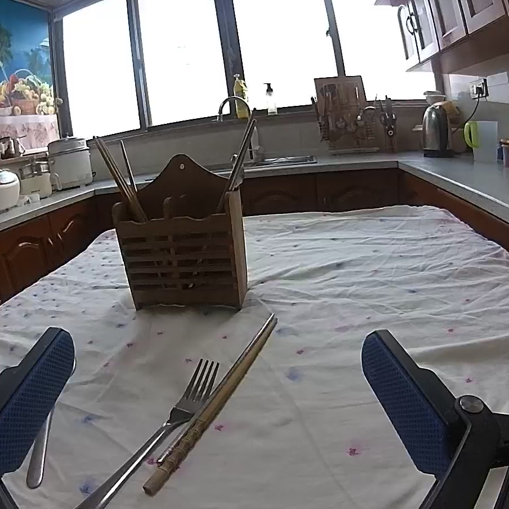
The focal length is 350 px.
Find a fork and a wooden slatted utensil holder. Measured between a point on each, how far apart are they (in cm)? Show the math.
Fork: pixel (200, 385), depth ≈ 27.4 cm
Wooden slatted utensil holder: pixel (184, 256), depth ≈ 40.7 cm
Gap across the image ≈ 10.4 cm
Depth gap = 40.7 − 27.4 = 13.3 cm
Straight-line distance = √(gap across the image² + depth gap²) = √(10.4² + 13.3²) = 16.9 cm
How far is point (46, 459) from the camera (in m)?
0.194
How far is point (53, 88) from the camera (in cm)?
229.0
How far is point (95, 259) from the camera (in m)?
0.673
